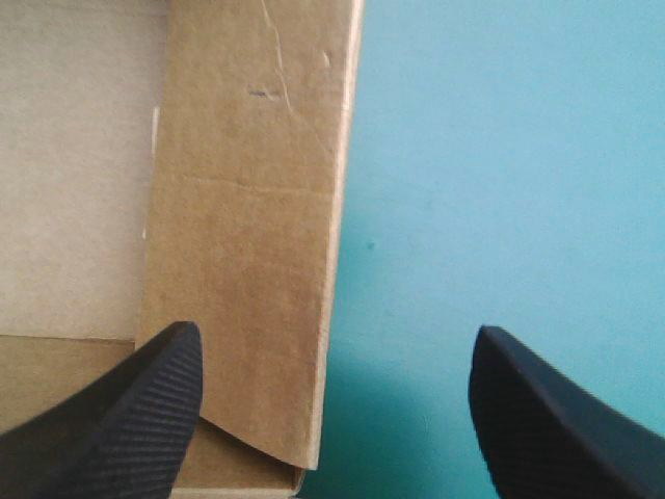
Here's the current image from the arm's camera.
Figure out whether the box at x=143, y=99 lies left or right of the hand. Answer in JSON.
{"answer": "left"}

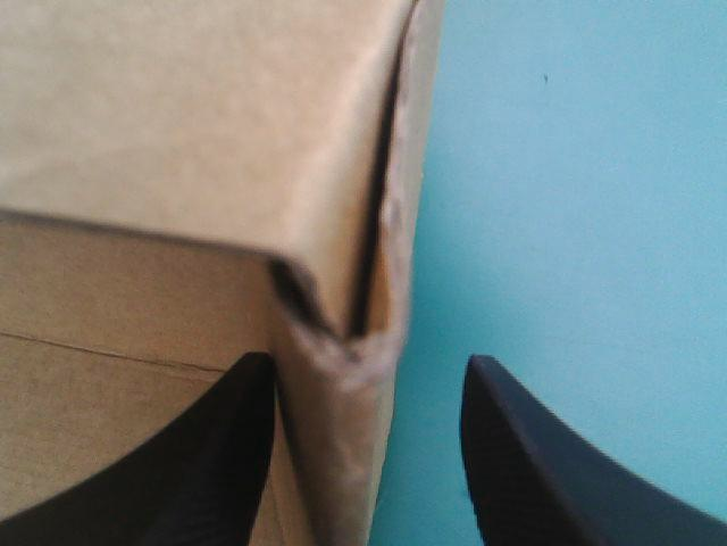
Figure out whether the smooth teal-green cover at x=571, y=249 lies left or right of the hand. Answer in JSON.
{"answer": "right"}

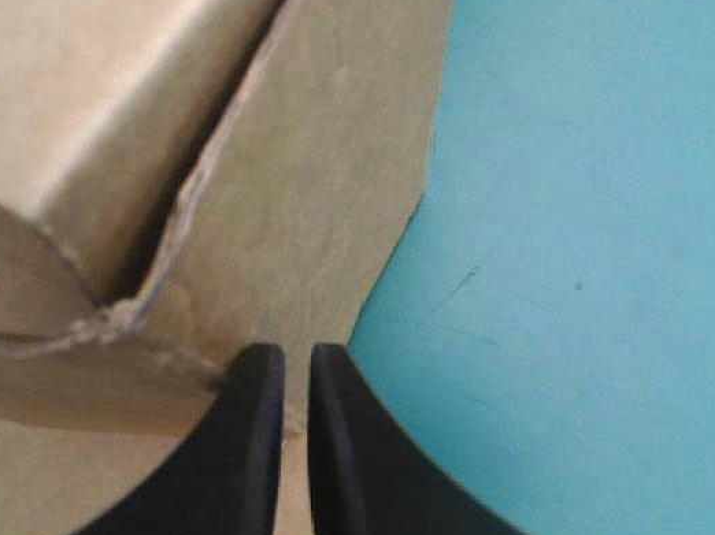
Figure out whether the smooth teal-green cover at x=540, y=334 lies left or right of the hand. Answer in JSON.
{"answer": "right"}

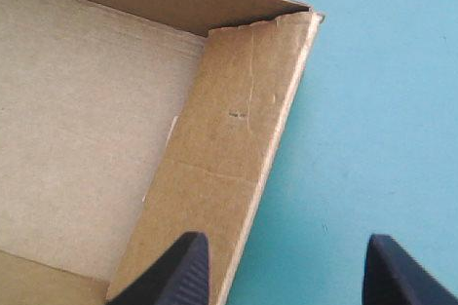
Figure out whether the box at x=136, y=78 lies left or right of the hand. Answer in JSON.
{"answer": "left"}

